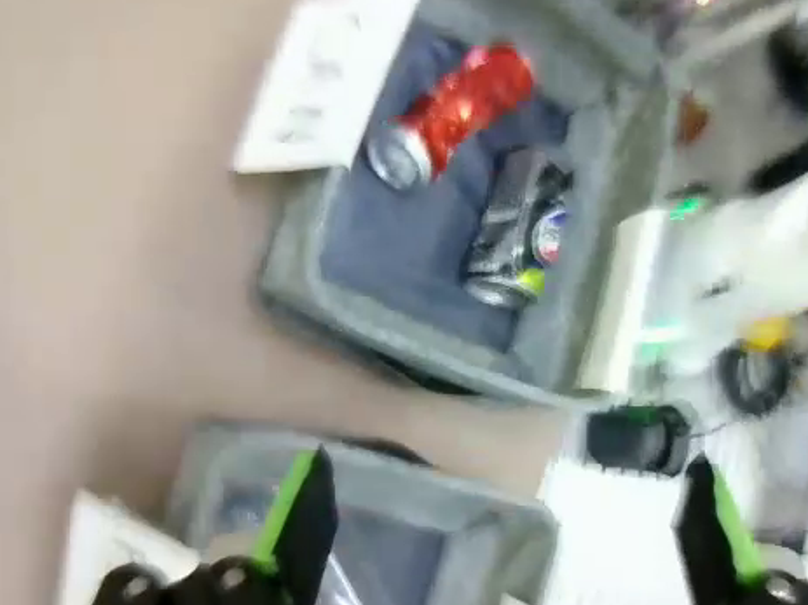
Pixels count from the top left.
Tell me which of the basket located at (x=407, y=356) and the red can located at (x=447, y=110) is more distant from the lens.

The red can.

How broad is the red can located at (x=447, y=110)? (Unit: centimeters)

4.1 cm.

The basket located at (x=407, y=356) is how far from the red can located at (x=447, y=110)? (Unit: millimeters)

176 mm.

